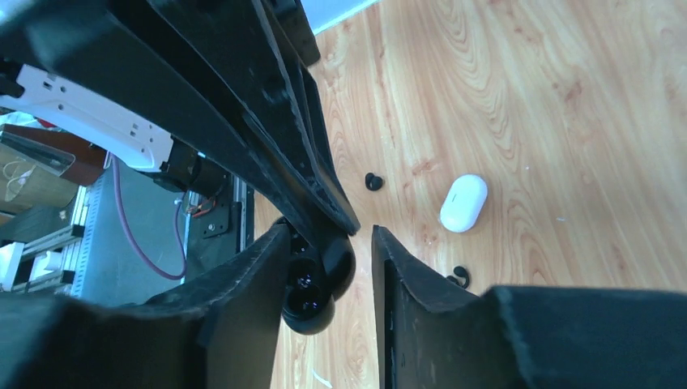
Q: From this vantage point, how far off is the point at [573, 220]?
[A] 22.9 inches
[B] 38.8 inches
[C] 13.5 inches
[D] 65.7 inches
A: C
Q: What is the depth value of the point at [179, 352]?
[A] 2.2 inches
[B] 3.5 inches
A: A
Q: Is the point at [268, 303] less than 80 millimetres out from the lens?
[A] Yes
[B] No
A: B
